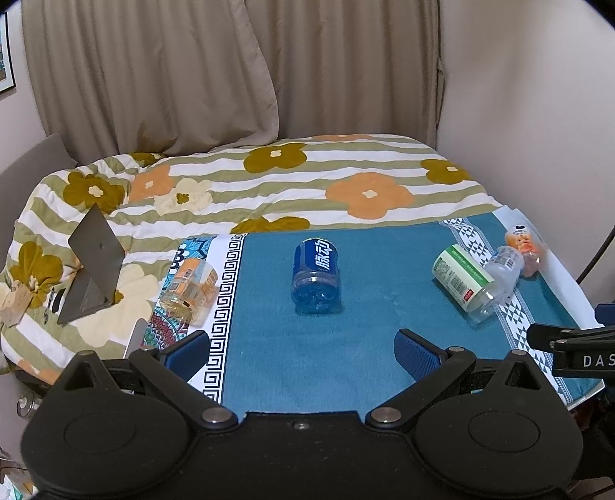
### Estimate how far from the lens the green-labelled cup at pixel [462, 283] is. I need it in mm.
~341 millimetres

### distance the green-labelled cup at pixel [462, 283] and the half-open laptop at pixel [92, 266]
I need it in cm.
~79.4 centimetres

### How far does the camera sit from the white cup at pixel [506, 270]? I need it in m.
~0.336 metres

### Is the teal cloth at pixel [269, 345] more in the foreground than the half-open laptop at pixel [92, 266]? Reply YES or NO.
YES

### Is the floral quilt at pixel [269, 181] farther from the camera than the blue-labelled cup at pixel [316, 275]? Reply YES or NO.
YES

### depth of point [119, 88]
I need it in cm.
~104.0 centimetres

